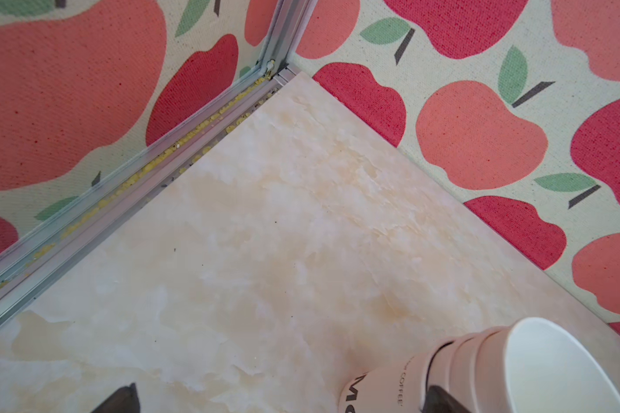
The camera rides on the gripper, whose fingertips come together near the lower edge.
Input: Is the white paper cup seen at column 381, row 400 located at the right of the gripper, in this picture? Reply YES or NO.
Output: YES
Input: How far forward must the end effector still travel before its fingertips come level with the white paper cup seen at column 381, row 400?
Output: Roughly 6.9cm.
